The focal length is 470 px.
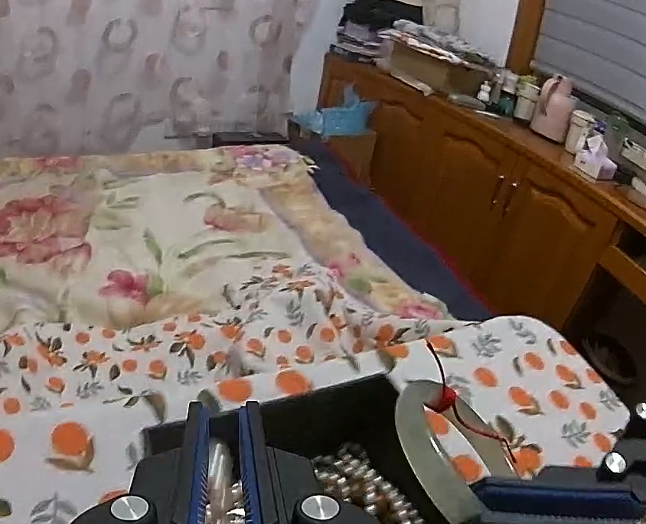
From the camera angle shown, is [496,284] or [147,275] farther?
[496,284]

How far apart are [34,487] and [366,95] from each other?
2024mm

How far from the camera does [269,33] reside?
190.9cm

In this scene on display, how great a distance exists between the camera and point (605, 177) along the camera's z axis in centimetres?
131.3

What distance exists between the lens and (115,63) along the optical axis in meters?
1.661

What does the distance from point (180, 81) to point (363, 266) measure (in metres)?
1.361

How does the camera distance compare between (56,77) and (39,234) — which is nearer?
(39,234)

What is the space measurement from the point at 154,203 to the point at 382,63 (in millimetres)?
1323

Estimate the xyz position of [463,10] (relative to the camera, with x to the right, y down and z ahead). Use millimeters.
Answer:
(707, -1165, 1916)

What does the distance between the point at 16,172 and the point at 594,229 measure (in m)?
1.603

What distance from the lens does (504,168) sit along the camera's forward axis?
147.8 centimetres

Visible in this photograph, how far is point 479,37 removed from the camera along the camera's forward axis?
6.197 feet

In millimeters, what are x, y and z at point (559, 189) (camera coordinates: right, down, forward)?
(740, -231, 1319)

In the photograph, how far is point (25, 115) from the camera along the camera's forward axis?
5.099 feet

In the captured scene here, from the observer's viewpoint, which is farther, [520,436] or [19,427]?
[520,436]

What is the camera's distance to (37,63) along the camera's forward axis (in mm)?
1479

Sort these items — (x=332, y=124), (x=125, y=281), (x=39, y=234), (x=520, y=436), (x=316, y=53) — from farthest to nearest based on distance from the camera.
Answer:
(x=316, y=53) → (x=332, y=124) → (x=39, y=234) → (x=125, y=281) → (x=520, y=436)

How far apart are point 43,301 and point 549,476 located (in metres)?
0.763

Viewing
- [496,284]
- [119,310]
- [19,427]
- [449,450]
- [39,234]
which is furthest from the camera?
[496,284]

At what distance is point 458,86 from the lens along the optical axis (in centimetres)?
168.0

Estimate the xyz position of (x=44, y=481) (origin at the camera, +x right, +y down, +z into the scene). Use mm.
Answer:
(-138, 112, 190)

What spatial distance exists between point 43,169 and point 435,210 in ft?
4.396

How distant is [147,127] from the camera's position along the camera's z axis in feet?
6.209
